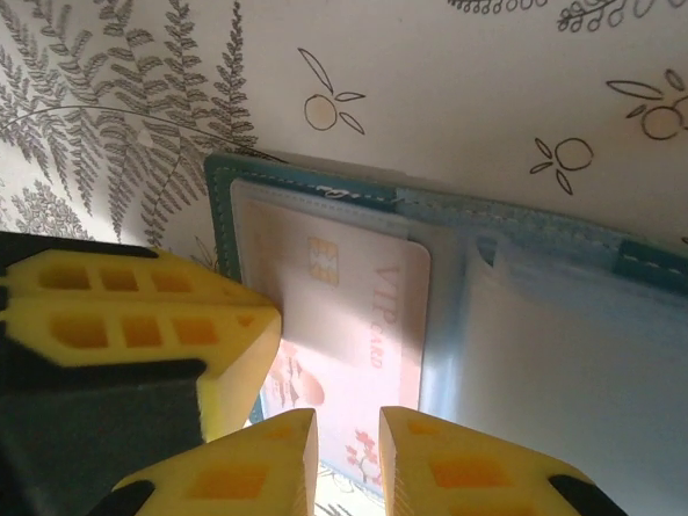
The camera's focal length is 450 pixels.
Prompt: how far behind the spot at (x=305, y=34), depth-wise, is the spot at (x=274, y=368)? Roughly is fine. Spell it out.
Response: Five centimetres

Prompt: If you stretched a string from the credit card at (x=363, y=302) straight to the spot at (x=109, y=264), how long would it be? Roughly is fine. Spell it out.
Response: Six centimetres

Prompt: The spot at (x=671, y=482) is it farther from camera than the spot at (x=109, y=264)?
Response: No

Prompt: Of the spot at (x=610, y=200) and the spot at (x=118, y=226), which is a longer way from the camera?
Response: The spot at (x=118, y=226)

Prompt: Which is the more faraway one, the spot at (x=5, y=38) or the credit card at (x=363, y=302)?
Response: The spot at (x=5, y=38)

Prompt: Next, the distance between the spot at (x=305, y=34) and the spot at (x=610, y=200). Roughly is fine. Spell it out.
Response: Seven centimetres

